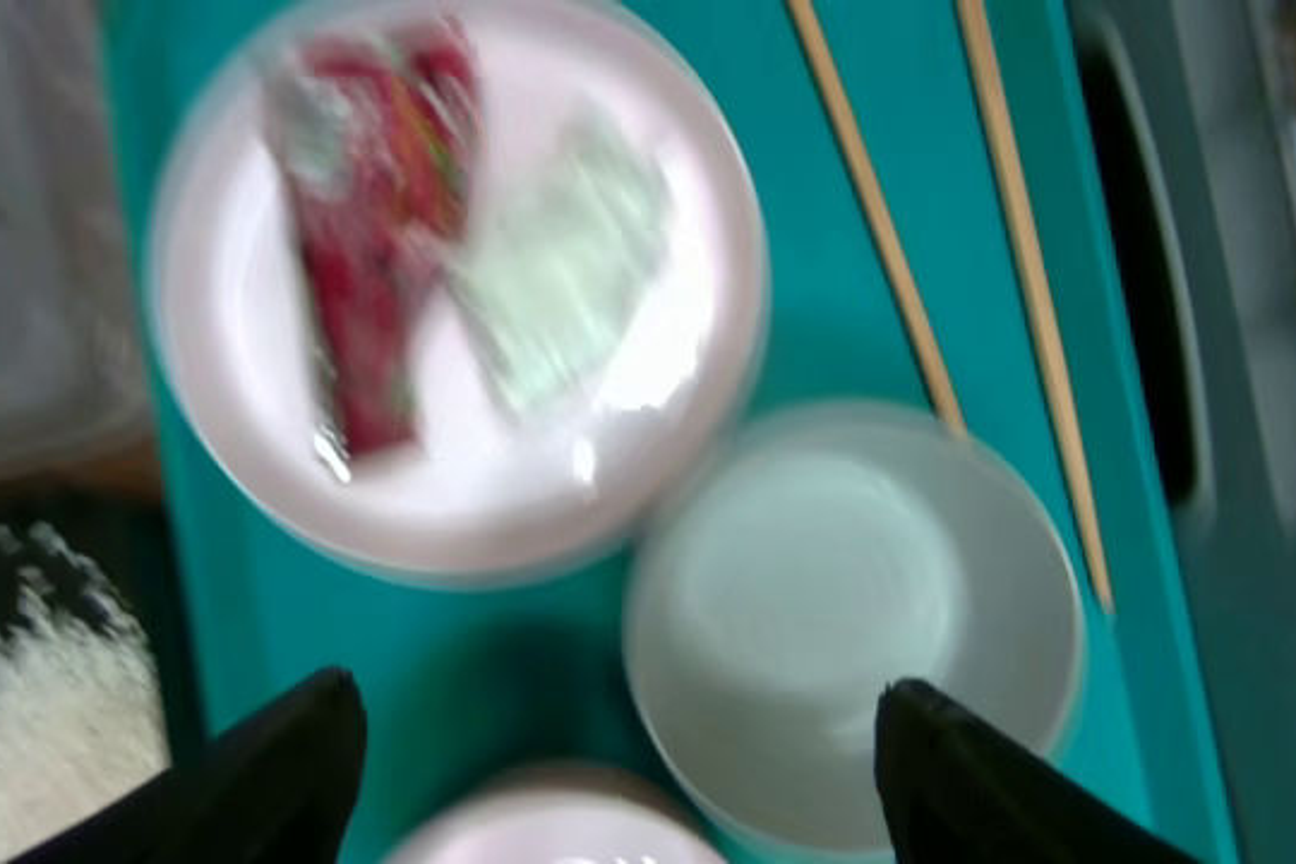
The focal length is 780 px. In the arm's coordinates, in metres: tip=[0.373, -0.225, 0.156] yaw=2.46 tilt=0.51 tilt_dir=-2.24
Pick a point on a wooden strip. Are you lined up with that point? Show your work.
Wooden strip: at (1083, 495)
Going straight down, the gripper lands at: (626, 563)
Offset right in the picture ≈ 0.146 m
Offset up in the picture ≈ 0.023 m
Picture right, in the arm's axes = (cos(yaw), sin(yaw)) = (cos(2.46), sin(2.46)) = (-0.777, 0.630)
Picture up, in the arm's axes = (-sin(yaw), cos(yaw)) = (-0.630, -0.777)
Move = offset right × picture right + offset up × picture up = 0.146 × (-0.777, 0.630) + 0.023 × (-0.630, -0.777) = (-0.128, 0.074) m
New position = tip + move = (0.373, -0.225) + (-0.128, 0.074) = (0.245, -0.151) m
Distance to move = √((-0.128)² + 0.074²) = 0.148 m
Lined up (within 0.02 m)? 0.148 ≥ 0.02, so no
